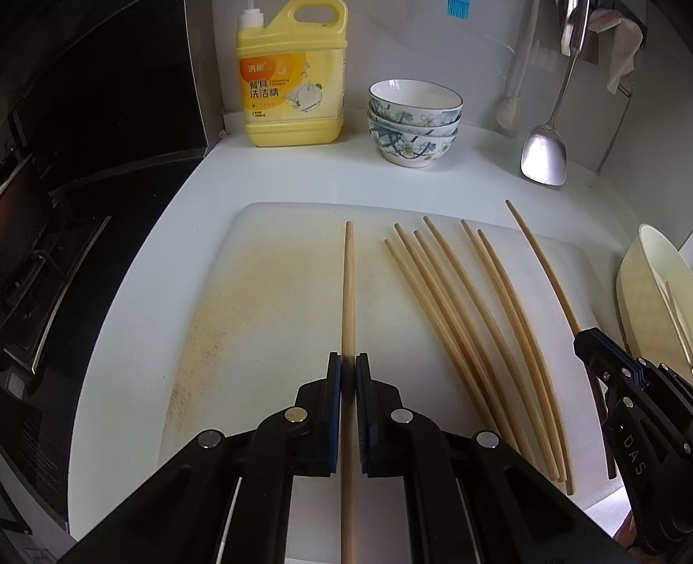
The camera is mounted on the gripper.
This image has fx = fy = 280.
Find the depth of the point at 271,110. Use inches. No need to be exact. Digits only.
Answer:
12
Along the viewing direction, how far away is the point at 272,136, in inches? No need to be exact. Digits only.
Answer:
14
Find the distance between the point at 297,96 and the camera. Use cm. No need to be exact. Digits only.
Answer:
30
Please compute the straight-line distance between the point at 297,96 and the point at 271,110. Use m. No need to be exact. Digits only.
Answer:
0.04
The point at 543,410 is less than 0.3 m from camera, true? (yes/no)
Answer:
yes
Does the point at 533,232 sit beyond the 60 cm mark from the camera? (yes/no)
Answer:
no
